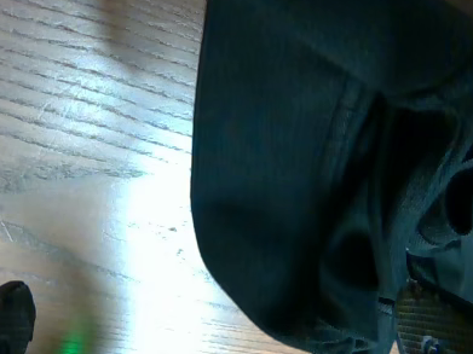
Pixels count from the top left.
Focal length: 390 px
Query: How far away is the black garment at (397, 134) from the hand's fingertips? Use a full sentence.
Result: The gap from the gripper tips to the black garment at (397, 134) is around 11.8 cm.
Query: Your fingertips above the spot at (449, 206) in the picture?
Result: No.
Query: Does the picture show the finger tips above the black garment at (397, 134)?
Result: No.
